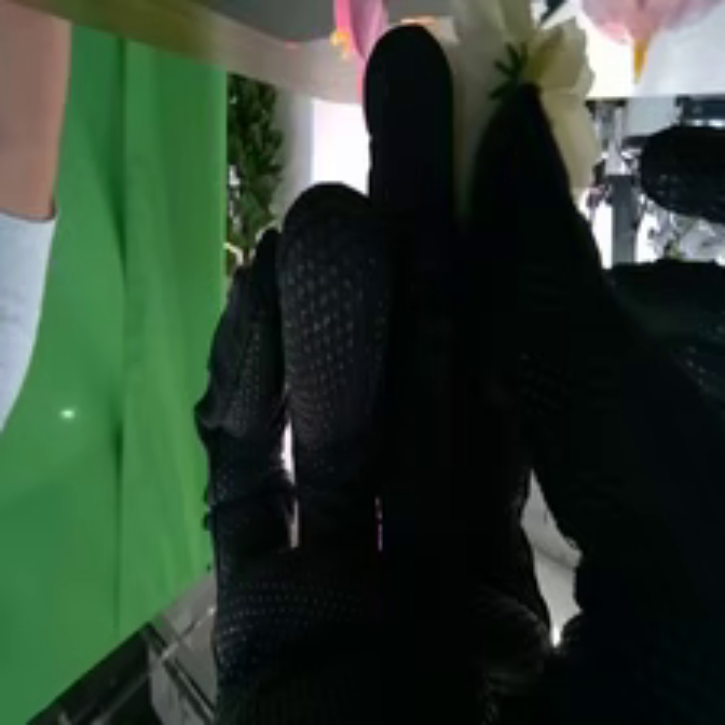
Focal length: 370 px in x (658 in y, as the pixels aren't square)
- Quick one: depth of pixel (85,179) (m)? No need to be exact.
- Somewhere near 0.96 m.
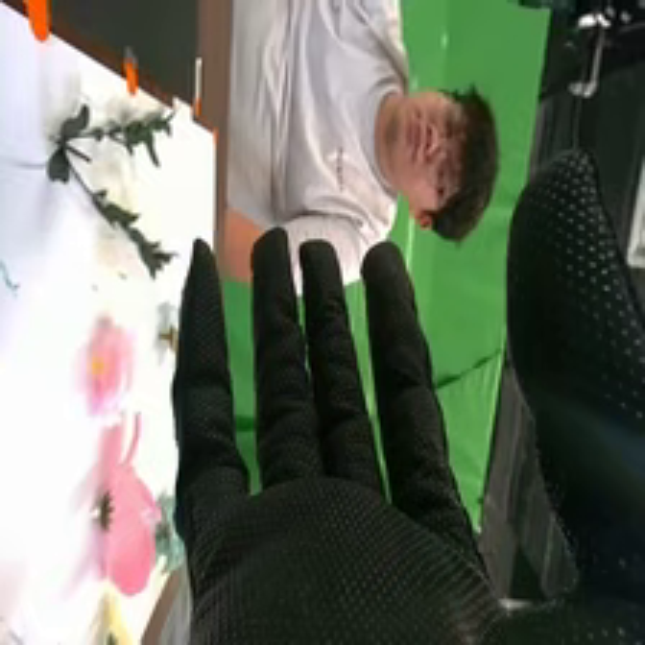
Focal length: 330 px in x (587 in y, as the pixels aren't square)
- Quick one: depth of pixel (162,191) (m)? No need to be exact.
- Somewhere near 0.31 m.
